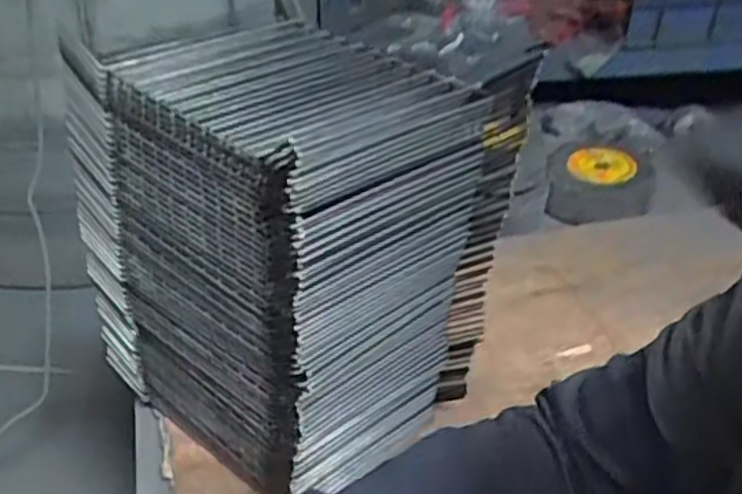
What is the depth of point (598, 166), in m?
1.117
